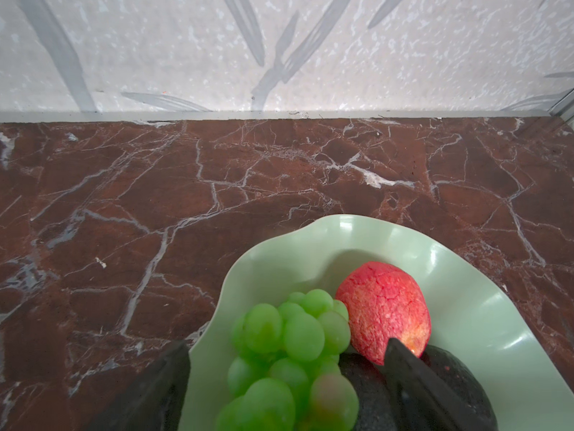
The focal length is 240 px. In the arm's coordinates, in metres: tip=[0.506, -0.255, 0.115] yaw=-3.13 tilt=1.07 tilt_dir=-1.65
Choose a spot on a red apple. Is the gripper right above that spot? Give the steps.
Red apple: at (379, 292)
Going straight down, the gripper lands at: (281, 356)
Error right in the picture ~ 0.064 m
Error up in the picture ~ 0.034 m
Picture right, in the arm's axes = (cos(yaw), sin(yaw)) = (cos(-3.13), sin(-3.13)) = (-1.000, -0.012)
Picture up, in the arm's axes = (-sin(yaw), cos(yaw)) = (0.012, -1.000)
Move = error right * picture right + error up * picture up = 0.064 * (-1.000, -0.012) + 0.034 * (0.012, -1.000) = (-0.064, -0.035) m
Goal = tip + move = (0.506, -0.255) + (-0.064, -0.035) = (0.442, -0.290) m
Distance to move = sqrt((-0.064)**2 + (-0.035)**2) = 0.073 m
Lined up (within 0.02 m)? 0.073 >= 0.02, so no
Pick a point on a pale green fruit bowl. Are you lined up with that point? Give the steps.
Pale green fruit bowl: at (307, 259)
Going straight down, the gripper lands at: (281, 356)
Error right in the picture ~ 0.025 m
Error up in the picture ~ 0.060 m
Picture right, in the arm's axes = (cos(yaw), sin(yaw)) = (cos(-3.13), sin(-3.13)) = (-1.000, -0.012)
Picture up, in the arm's axes = (-sin(yaw), cos(yaw)) = (0.012, -1.000)
Move = error right * picture right + error up * picture up = 0.025 * (-1.000, -0.012) + 0.060 * (0.012, -1.000) = (-0.024, -0.060) m
Goal = tip + move = (0.506, -0.255) + (-0.024, -0.060) = (0.482, -0.315) m
Distance to move = sqrt((-0.024)**2 + (-0.060)**2) = 0.065 m
Lined up (within 0.02 m)? 0.065 >= 0.02, so no
